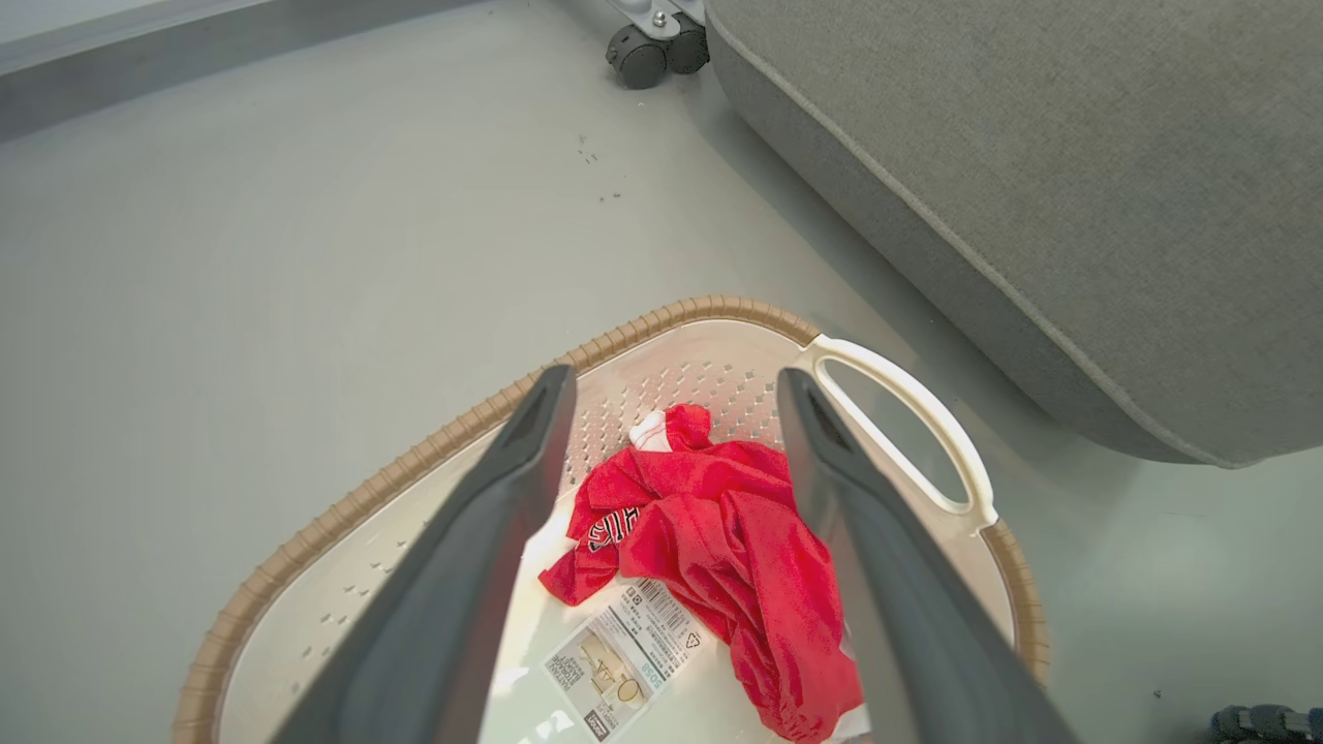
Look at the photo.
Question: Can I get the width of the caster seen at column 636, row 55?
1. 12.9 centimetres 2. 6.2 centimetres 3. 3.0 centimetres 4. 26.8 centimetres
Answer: 2

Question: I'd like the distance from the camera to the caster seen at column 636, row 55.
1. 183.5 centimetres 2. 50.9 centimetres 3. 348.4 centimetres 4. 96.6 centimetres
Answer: 2

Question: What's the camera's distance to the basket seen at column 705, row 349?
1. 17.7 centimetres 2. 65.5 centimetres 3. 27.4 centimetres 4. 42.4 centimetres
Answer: 3

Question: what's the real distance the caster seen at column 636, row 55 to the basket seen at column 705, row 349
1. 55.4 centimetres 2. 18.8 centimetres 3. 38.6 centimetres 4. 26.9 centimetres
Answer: 3

